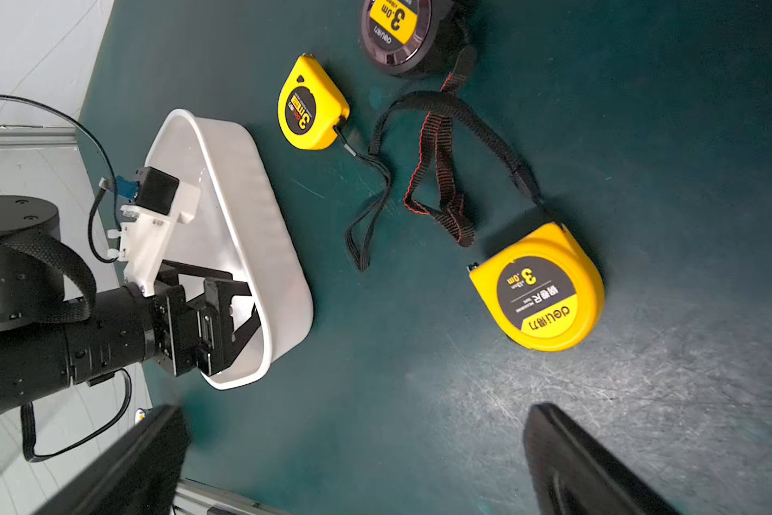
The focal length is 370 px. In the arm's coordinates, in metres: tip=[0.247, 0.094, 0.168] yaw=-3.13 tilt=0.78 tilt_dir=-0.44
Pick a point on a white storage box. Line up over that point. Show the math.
White storage box: pixel (265, 220)
Spot straight below the gripper: (518, 294)
Offset right in the picture ≈ -0.217 m
Offset up in the picture ≈ 0.016 m
Picture right, in the arm's axes = (cos(yaw), sin(yaw)) = (cos(-3.13), sin(-3.13)) = (-1.000, -0.012)
Picture up, in the arm's axes = (-sin(yaw), cos(yaw)) = (0.012, -1.000)
Move = offset right × picture right + offset up × picture up = -0.217 × (-1.000, -0.012) + 0.016 × (0.012, -1.000) = (0.217, -0.013) m
Goal = tip + move = (0.247, 0.094) + (0.217, -0.013) = (0.464, 0.081) m
Distance to move = √(0.217² + (-0.013)²) = 0.217 m
Lined up to begin with (within 0.02 m)? 0.217 ≥ 0.02, so no
